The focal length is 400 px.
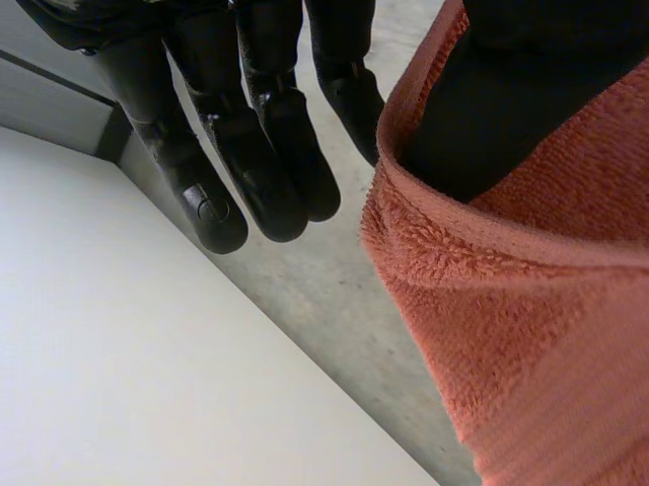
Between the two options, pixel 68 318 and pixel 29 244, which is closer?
pixel 68 318

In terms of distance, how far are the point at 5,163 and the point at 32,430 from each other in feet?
2.303

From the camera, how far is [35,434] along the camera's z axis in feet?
1.050

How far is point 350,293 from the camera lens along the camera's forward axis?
675mm

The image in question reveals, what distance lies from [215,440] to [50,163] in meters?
0.836

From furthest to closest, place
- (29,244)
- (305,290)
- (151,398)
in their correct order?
1. (305,290)
2. (29,244)
3. (151,398)

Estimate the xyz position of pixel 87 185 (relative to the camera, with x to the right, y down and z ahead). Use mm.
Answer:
(-552, -141, 918)

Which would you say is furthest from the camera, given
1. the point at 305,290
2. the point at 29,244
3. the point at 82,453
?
the point at 305,290

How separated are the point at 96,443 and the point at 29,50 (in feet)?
3.646

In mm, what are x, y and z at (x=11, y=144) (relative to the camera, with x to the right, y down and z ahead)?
(-729, -238, 916)

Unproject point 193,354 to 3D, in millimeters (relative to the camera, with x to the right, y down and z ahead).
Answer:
(-177, 146, 532)

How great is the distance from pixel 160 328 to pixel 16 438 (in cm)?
24.3

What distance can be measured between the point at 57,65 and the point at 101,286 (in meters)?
0.839

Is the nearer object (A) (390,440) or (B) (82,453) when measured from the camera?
(B) (82,453)

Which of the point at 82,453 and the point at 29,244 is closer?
the point at 82,453

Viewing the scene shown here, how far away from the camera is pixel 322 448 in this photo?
49.7 centimetres

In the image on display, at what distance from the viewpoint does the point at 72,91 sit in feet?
3.596

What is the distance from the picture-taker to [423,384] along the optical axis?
0.579 meters

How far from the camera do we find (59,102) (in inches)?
42.61

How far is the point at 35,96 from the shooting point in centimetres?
104.4

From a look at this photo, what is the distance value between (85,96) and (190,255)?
0.656 meters

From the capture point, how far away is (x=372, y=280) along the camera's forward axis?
2.146 feet

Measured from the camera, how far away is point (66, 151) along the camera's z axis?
3.539 ft
